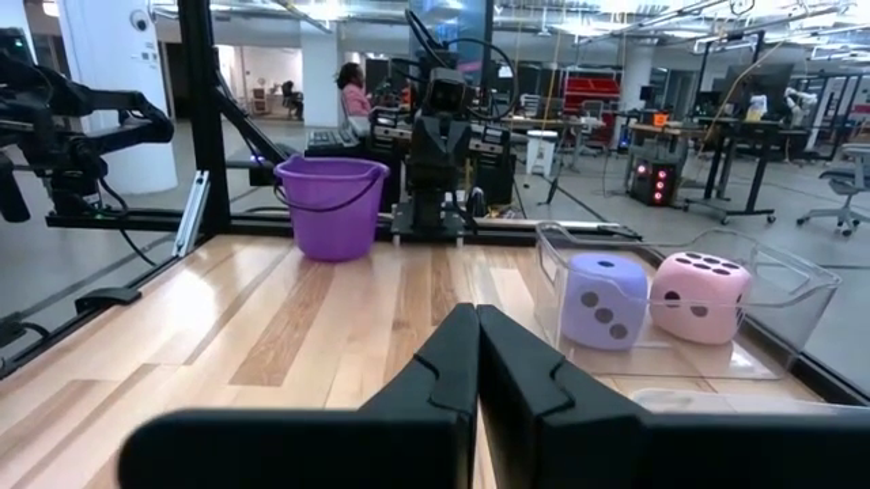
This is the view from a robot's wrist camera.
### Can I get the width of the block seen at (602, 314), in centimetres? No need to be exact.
Approx. 8 cm.

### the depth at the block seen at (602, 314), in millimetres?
Approx. 441 mm.

